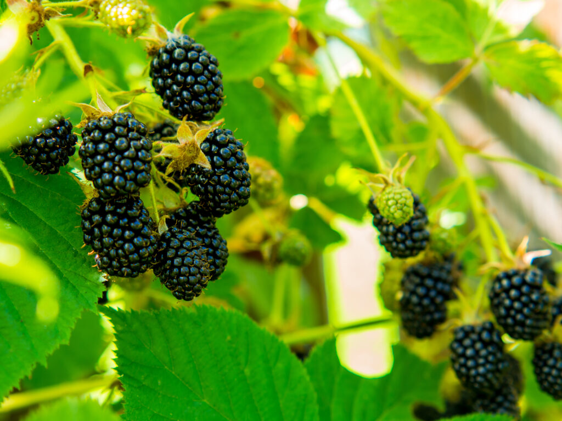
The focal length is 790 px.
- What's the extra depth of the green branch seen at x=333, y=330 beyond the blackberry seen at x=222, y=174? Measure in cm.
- Around 7.6 cm
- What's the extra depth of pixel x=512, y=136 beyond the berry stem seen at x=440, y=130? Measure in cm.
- Around 7.1 cm
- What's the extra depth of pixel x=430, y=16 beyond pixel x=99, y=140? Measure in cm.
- Around 9.4 cm
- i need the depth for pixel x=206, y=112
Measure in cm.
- Around 20.9 cm
